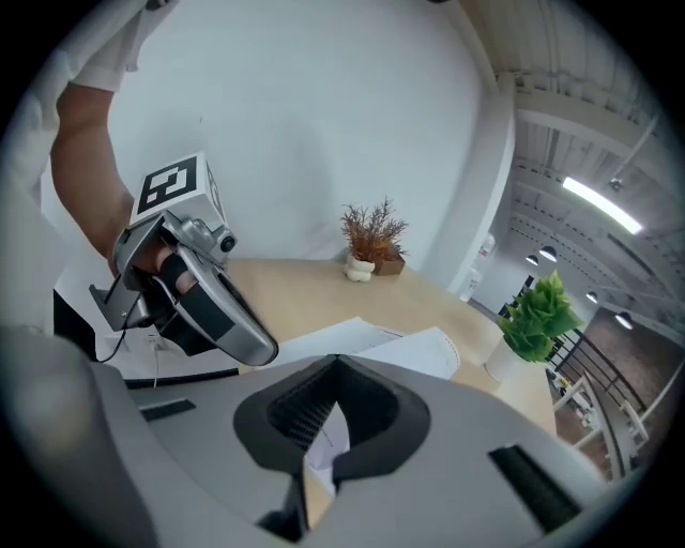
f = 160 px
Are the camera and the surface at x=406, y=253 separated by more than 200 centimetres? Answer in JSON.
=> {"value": false}
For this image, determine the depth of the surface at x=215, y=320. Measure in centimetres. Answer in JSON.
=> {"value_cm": 9.0}
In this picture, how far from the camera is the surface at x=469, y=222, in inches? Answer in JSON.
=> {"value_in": 41.6}
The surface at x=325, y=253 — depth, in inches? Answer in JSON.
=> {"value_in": 26.7}
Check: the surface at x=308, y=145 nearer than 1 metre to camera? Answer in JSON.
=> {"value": true}
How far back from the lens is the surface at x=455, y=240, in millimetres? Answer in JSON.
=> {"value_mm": 1146}
